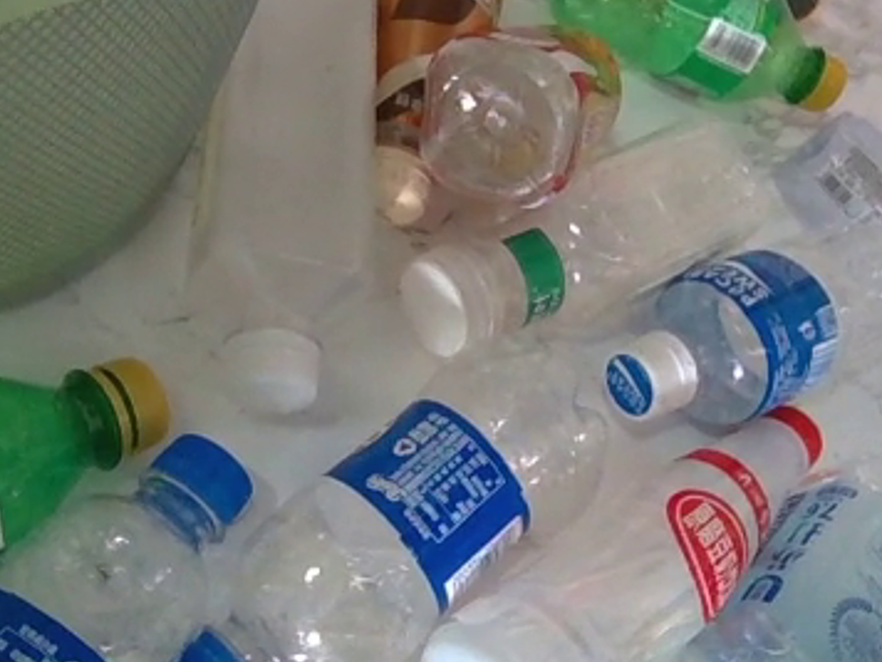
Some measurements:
[request] Which edge of the loose white cap at pixel (273,370), left or right as the camera sees it, should a person grab to hold it at the end nearest the gripper?
[reply] right
[request] Would shifting the gripper to the right, as the camera sees it, shrink its sideways misalignment with the loose white cap at pixel (273,370)?
[reply] no
